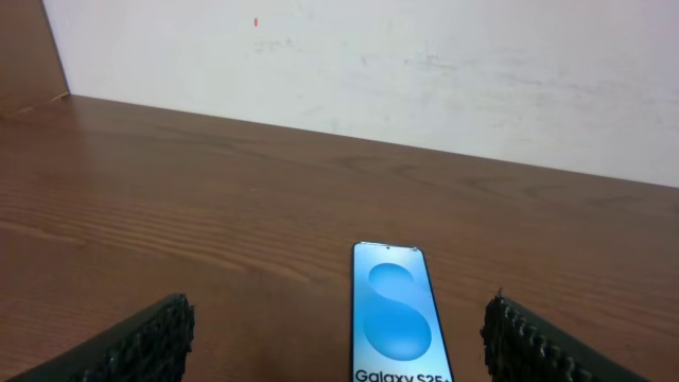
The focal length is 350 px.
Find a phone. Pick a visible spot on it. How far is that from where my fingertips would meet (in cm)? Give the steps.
Where the fingertips would meet: at (338, 313), depth ≈ 9.5 cm
Phone: at (399, 354), depth ≈ 25.9 cm
Ahead = object depth - fingertip depth = 25.9 - 9.5 = 16.4 cm
Right of the fingertips ≈ 4.5 cm
Down from the fingertips ≈ 9.0 cm
Distance = √(ahead² + right² + down²) = √(16.4² + 4.5² + 9.0²) = 19.2 cm
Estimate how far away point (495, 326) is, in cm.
8.9
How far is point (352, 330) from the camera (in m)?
0.28
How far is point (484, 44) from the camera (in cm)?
52.6
